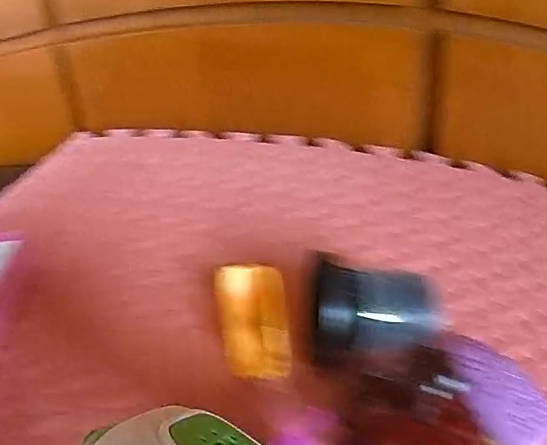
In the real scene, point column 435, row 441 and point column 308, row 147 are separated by 341 millimeters, point to point.
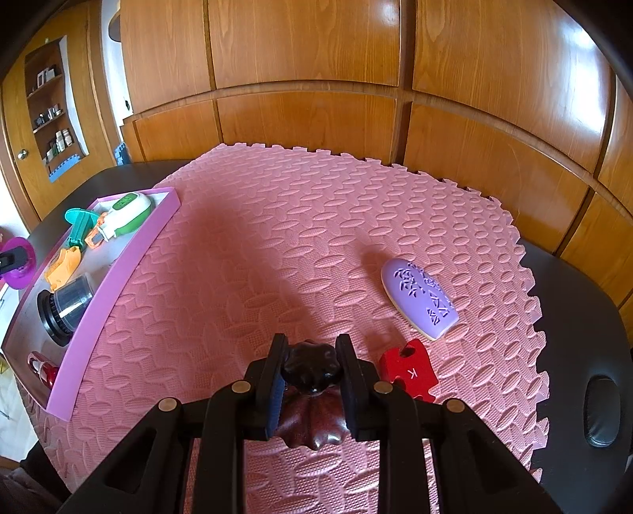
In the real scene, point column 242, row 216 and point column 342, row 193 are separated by 130 millimeters, point to point.
